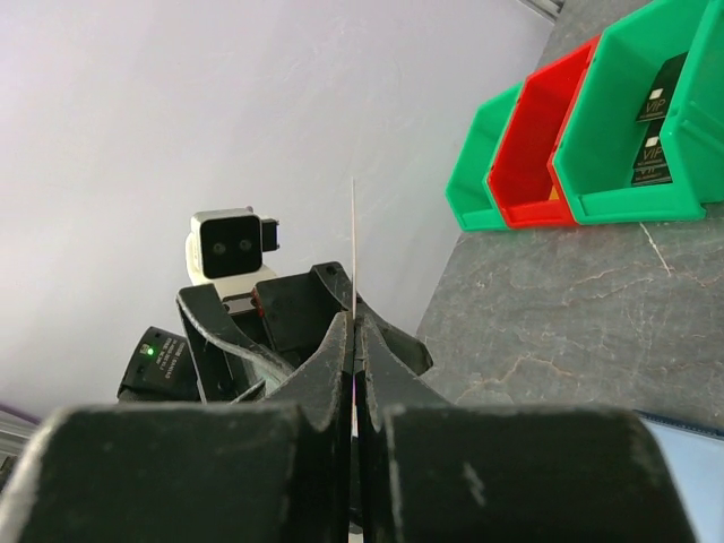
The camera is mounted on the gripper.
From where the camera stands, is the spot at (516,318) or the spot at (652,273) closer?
The spot at (652,273)
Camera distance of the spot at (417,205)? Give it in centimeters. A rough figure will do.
77 cm
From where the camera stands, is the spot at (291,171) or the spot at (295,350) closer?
The spot at (295,350)
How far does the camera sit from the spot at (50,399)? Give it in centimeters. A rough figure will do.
69 cm
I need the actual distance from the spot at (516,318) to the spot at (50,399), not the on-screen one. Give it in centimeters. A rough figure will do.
71 cm
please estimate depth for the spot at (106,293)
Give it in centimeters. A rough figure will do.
69 cm
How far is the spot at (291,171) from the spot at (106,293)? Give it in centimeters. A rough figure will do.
35 cm
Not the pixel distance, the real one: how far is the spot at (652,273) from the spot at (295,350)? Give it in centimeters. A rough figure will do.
30 cm
